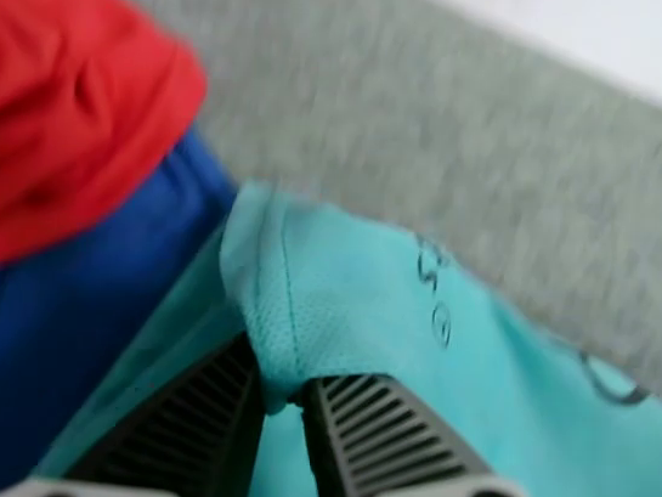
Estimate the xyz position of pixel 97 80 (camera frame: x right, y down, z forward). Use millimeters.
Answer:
(-80, -58, 187)

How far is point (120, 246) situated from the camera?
170 millimetres

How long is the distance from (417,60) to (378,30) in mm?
27

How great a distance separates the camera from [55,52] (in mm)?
179

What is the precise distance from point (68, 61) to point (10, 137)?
3.6cm

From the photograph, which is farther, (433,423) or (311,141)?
(311,141)

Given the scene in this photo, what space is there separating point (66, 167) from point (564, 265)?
18.6cm

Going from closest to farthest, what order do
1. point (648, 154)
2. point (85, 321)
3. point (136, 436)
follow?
point (136, 436) → point (85, 321) → point (648, 154)

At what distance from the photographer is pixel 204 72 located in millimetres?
241

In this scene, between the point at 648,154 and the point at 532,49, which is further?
the point at 532,49

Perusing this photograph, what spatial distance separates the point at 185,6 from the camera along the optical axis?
265 mm

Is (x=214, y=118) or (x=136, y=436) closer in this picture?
(x=136, y=436)

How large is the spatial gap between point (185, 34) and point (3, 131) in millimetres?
115

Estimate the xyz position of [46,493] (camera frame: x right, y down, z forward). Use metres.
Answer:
(-0.038, 0.032, 0.071)

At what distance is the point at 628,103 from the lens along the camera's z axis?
29.9 cm

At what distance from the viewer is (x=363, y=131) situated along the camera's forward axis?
9.49 inches

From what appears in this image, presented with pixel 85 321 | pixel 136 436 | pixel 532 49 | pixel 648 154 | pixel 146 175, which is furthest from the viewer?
pixel 532 49

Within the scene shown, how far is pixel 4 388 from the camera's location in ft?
0.46

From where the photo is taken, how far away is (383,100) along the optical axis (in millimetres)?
256

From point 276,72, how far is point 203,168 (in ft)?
0.26

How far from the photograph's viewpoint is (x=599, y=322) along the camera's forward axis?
20.9cm

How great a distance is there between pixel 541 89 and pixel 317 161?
138 millimetres

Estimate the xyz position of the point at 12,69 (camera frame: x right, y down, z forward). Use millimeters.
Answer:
(-99, -55, 168)
